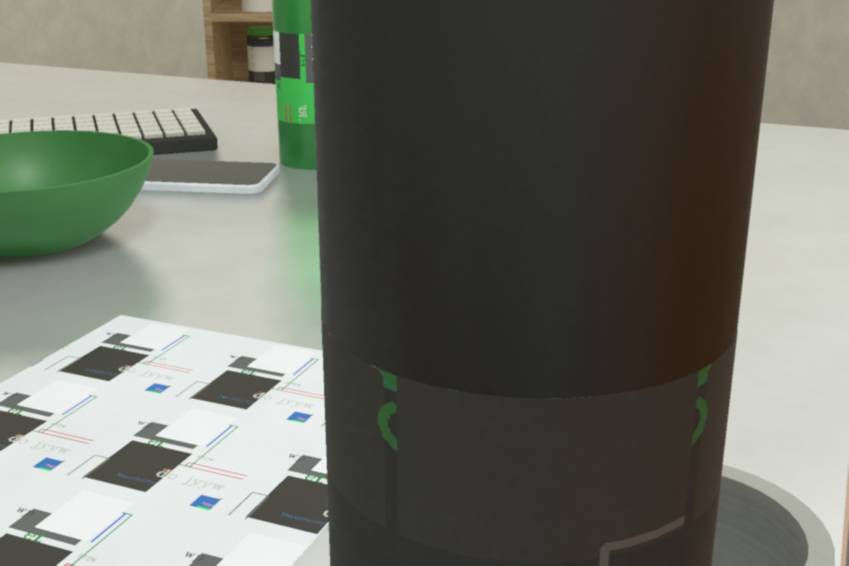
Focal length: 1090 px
<question>How far does the phone at (210, 176) lie from the point of view of this shot? A rough figure will do. Spell it out.</question>
<answer>Eight hundred eighty-nine millimetres.</answer>
<question>What is the depth value of the spot at pixel (288, 15)? A rough figure will do. Spell it out.</question>
<answer>Eight hundred ninety-seven millimetres.</answer>
<question>which of the spot at pixel (355, 54) and the spot at pixel (147, 457) does the camera see from farther away</question>
<answer>The spot at pixel (147, 457).</answer>
<question>Give me the depth of the spot at pixel (493, 69). A rough figure will do. Spell it out.</question>
<answer>One hundred seventy-five millimetres.</answer>
<question>Please estimate how far the spot at pixel (468, 445) lies from the spot at pixel (288, 15). A rough figure will do. Spell it out.</question>
<answer>Seven hundred fifty millimetres.</answer>
<question>Can you see whether the spot at pixel (715, 17) or the spot at pixel (781, 4) is farther from the camera?</question>
<answer>The spot at pixel (781, 4).</answer>
<question>What's the 3D distance the spot at pixel (147, 457) to the phone at (210, 176)? A rough figure will do. Spell it out.</question>
<answer>Four hundred forty-two millimetres.</answer>
